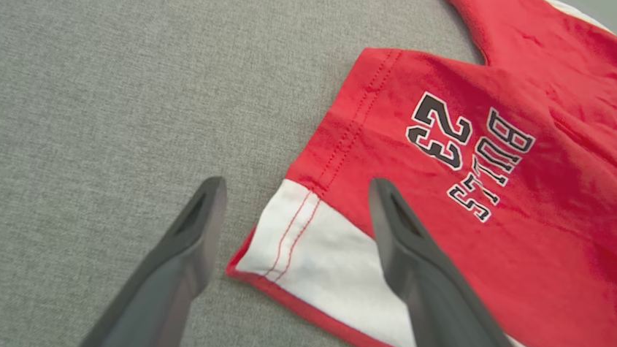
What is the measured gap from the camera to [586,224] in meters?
0.184

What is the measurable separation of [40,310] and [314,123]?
0.131m

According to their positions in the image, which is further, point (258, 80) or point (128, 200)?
point (258, 80)

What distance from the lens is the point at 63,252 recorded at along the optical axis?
4.75 inches

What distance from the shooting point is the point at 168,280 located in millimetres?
70

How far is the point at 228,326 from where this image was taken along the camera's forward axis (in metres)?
0.132

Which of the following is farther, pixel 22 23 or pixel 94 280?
pixel 22 23

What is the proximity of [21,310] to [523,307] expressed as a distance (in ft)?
0.658

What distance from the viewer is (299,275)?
130mm

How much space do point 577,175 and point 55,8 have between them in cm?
25.9

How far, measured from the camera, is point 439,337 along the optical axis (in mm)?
66

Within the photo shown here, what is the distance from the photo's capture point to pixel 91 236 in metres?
0.125

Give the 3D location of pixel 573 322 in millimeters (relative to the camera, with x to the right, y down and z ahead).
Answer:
(124, 70, 170)

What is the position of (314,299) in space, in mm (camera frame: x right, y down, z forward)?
(2, 47, 133)

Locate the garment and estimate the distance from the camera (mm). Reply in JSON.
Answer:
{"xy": [549, 210], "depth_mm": 185}

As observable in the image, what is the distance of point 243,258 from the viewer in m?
0.121

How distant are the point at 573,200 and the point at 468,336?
158 mm

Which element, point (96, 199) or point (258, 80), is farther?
point (258, 80)
